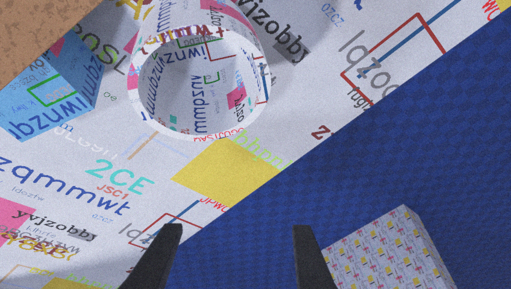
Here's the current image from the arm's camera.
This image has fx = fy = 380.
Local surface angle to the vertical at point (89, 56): 0°
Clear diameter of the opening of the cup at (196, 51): 0.054 metres
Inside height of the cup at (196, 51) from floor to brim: 0.045 metres
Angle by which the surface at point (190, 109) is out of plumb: 3°
